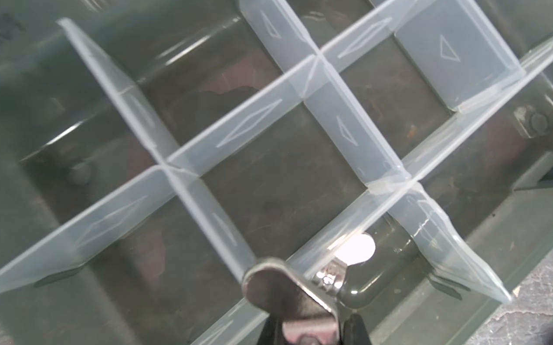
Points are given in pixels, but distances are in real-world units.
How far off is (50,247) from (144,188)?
35mm

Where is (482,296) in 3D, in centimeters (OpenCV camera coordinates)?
(9.3, 5.2, 12.1)

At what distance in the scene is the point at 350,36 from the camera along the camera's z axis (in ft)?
0.408

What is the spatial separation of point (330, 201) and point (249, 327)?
0.268 ft

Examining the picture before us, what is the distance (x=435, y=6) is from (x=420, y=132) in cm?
6.6

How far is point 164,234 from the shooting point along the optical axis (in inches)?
6.50

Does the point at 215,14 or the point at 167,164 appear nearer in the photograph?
the point at 167,164

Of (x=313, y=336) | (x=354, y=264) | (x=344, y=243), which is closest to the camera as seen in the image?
(x=313, y=336)

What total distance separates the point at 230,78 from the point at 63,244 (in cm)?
10.8

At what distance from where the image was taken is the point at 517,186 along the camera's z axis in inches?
6.54

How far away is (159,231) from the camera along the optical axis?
16.5cm

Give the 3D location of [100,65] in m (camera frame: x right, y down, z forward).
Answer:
(-0.066, -0.038, 0.120)

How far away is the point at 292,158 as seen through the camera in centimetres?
17.0

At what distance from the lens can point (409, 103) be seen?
174 mm

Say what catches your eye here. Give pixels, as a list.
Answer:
- silver wing nut (278,295)
- clear dividers (310,64)

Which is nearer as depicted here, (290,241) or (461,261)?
(461,261)

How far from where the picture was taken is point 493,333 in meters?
0.160

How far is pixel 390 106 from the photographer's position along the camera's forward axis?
17.4 cm
